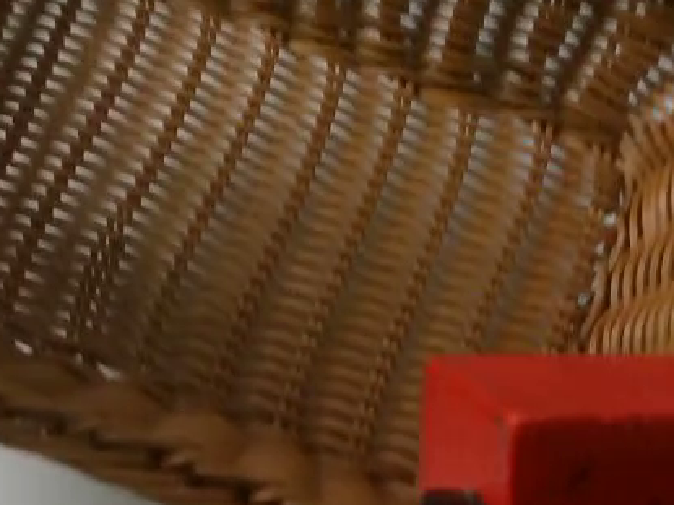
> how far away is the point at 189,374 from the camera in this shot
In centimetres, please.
Approximately 37.2 centimeters.
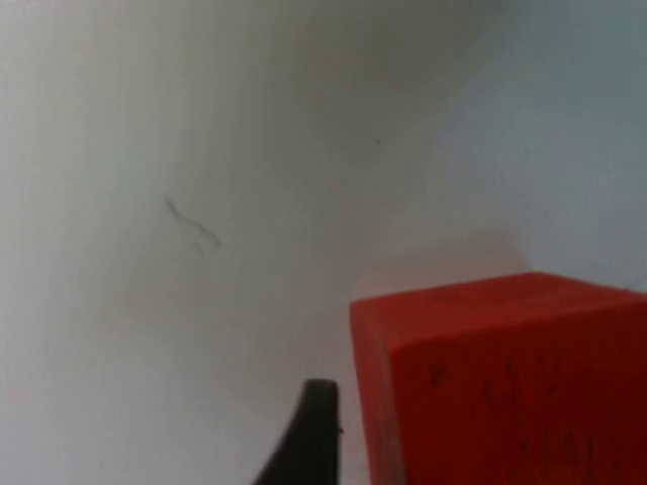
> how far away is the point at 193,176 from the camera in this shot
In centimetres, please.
Approximately 14.7 centimeters.
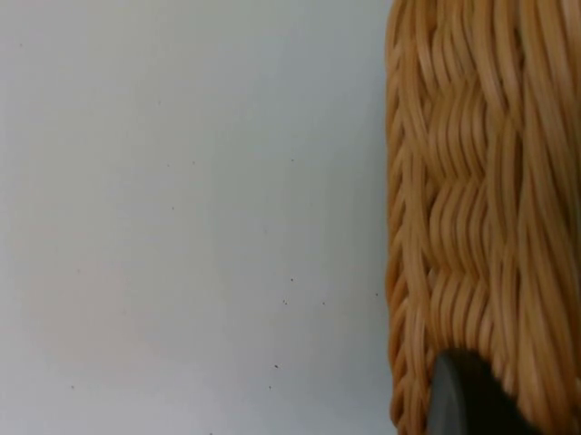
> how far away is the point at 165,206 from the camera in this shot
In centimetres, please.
Approximately 18.7 centimeters.
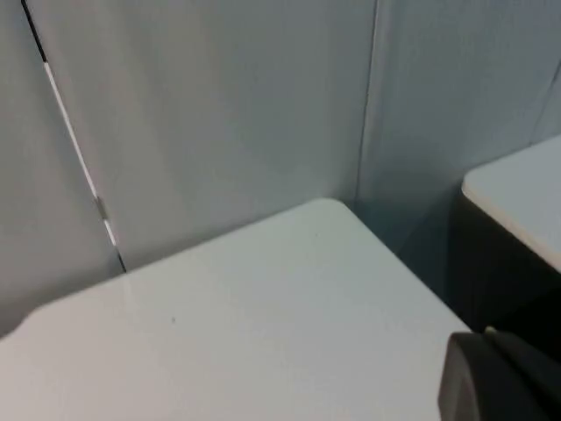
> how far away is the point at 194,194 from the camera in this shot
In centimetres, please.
Approximately 76.4 centimeters.
